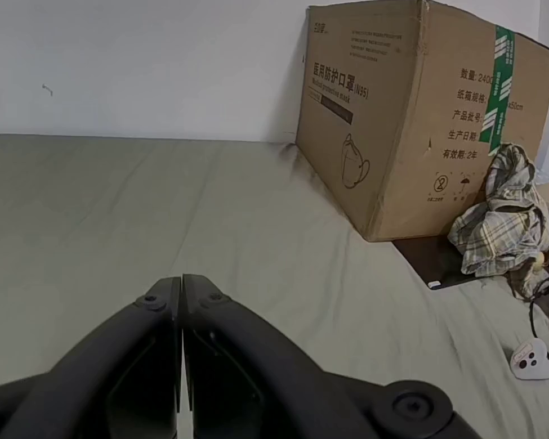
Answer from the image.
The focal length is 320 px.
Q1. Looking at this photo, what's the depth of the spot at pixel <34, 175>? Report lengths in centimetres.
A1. 67.5 cm.

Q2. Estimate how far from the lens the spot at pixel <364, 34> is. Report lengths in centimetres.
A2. 65.3 cm.

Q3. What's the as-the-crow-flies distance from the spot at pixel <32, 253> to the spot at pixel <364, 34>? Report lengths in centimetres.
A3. 84.5 cm.

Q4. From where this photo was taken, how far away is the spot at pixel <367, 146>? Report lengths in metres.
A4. 0.702 m.

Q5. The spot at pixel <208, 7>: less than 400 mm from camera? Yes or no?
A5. No.

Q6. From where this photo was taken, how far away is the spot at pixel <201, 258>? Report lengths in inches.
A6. 22.6 in.

